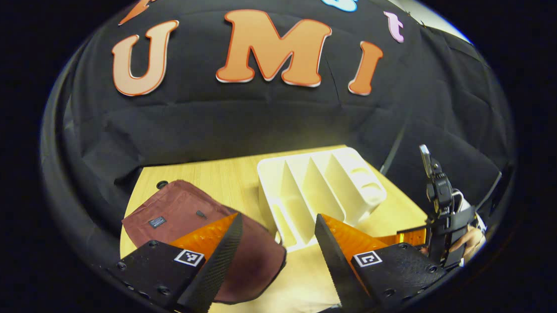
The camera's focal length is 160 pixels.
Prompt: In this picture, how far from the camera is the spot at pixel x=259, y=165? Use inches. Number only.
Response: 17.0

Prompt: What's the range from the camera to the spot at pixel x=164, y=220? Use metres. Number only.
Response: 0.305

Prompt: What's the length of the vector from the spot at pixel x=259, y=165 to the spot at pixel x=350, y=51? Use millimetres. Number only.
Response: 626

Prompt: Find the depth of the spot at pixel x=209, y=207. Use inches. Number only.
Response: 14.8

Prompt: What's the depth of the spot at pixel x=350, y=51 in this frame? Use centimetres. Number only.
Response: 47.0

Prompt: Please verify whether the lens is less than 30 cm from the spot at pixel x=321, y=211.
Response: no

